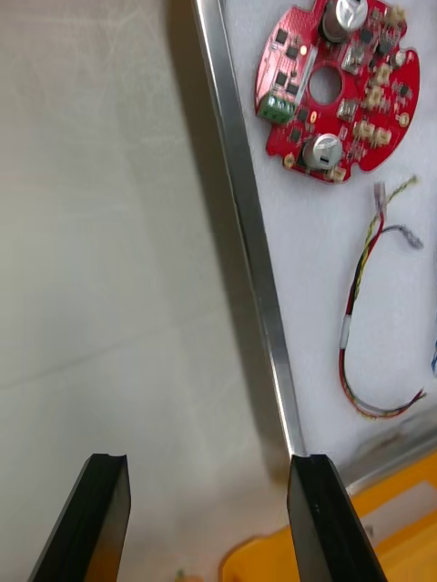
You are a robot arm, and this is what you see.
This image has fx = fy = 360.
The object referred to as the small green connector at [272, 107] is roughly 1.9 centimeters long.
